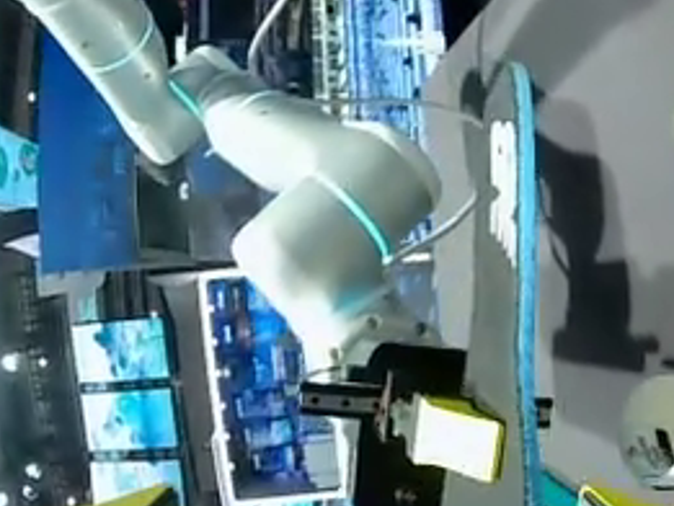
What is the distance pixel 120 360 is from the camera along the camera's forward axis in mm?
5916

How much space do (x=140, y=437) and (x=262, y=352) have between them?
1.85m

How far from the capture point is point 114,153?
2.25m

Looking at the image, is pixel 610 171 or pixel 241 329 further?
pixel 241 329

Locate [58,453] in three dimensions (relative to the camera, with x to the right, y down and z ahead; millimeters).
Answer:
(-3483, 2327, 5751)

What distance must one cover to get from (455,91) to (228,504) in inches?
239.45

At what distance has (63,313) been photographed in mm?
5837

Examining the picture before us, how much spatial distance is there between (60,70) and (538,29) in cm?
234.6

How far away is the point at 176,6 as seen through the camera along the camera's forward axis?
2.60 metres

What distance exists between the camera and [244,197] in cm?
244.8

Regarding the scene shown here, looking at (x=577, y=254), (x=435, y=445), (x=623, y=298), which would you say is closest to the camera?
(x=435, y=445)

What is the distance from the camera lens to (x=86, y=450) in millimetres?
5824

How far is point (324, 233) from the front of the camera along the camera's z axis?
435mm

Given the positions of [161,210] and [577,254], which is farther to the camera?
[161,210]

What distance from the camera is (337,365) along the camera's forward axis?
1.195 feet

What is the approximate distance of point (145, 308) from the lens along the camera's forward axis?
599.5cm

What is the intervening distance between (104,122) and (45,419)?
4976 millimetres

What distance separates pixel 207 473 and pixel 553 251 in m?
6.26

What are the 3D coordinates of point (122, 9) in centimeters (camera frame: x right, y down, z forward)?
(-23.3, -26.1, 51.1)

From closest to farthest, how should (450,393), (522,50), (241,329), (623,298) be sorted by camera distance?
1. (450,393)
2. (623,298)
3. (522,50)
4. (241,329)

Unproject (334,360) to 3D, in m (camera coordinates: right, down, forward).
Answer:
(-0.002, 0.073, 0.370)

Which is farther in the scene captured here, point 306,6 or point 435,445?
point 306,6

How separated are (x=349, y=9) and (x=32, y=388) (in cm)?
561.0
